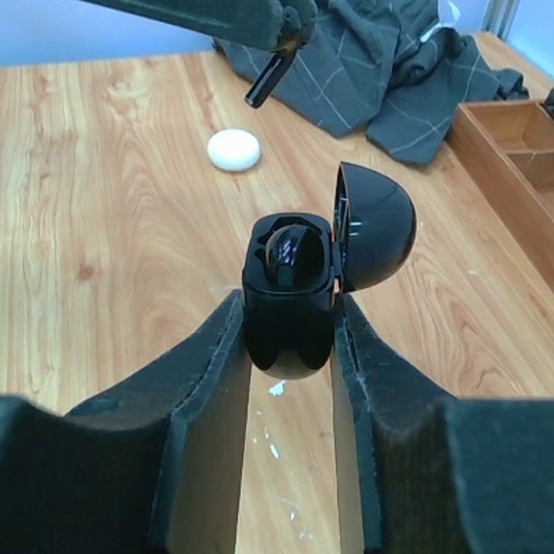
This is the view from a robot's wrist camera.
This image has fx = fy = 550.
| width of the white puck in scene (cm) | 5 |
